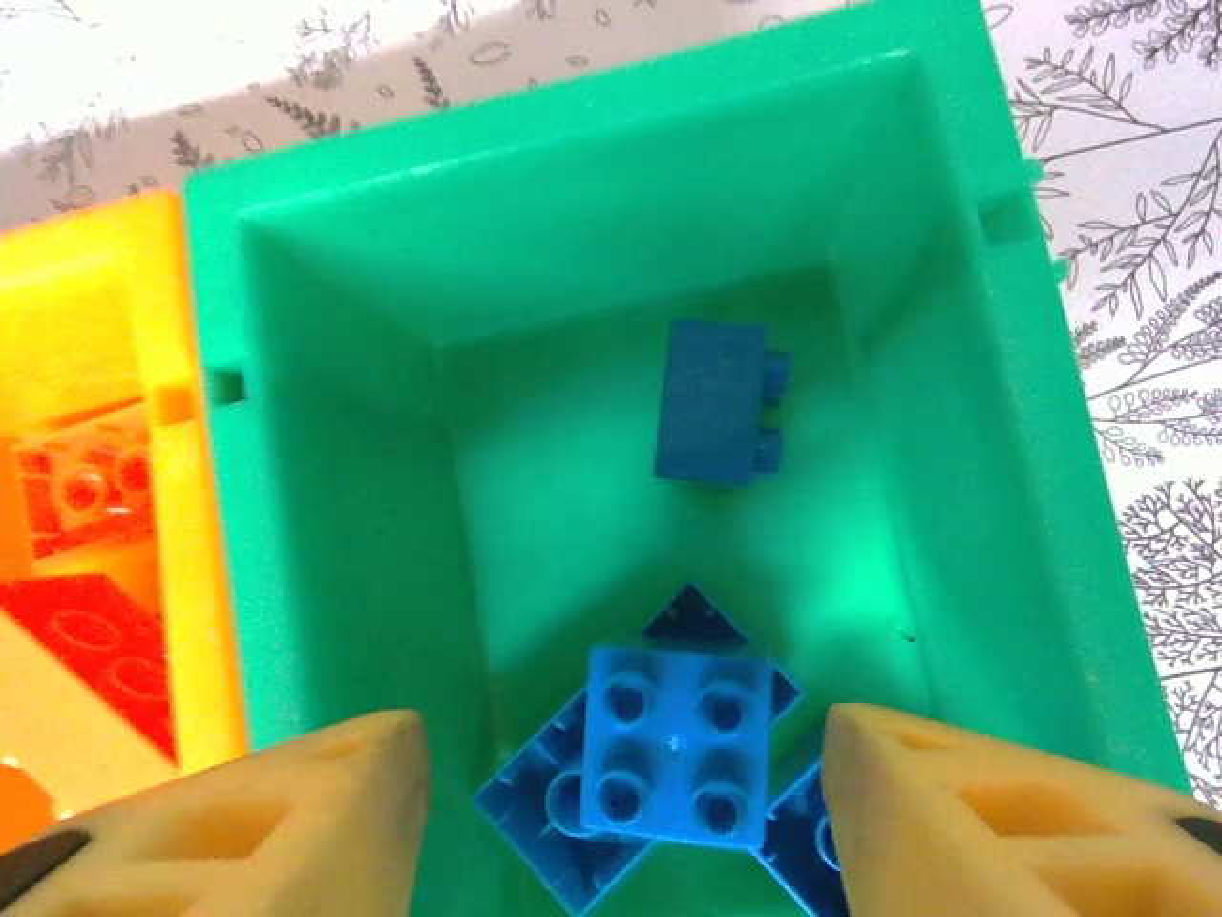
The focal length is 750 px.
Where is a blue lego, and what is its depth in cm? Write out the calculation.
Pixel: (722, 371)
Opposite edges: (715, 484), (732, 323)
Span in pixels = sqrt((732 - 715)**2 + (484 - 323)**2) = 162 px
True span ~ 3.1 cm
Depth = focal length * true span / span in pixels = 750 * 3.1 / 162 = 14.4 cm
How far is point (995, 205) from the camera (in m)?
0.097
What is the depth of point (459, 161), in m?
0.108
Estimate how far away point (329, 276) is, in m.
0.131
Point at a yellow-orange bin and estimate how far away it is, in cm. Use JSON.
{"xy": [111, 554], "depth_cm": 18.3}
